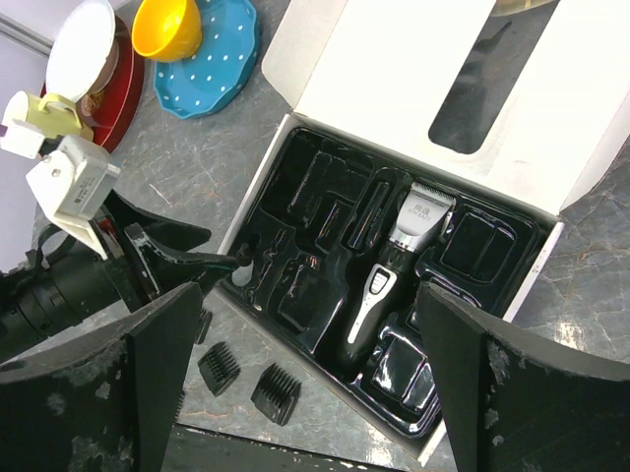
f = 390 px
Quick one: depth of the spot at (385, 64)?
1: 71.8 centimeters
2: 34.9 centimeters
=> 2
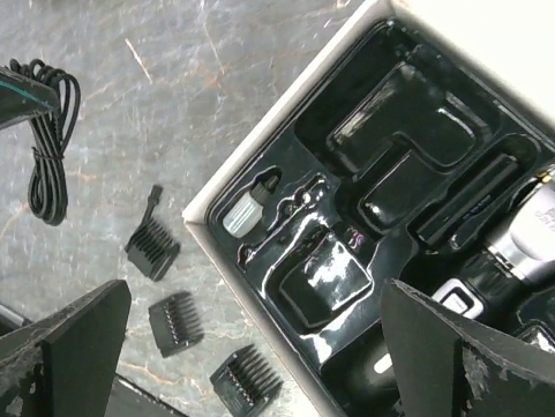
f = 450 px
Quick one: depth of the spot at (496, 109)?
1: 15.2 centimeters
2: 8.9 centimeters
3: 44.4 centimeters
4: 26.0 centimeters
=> 4
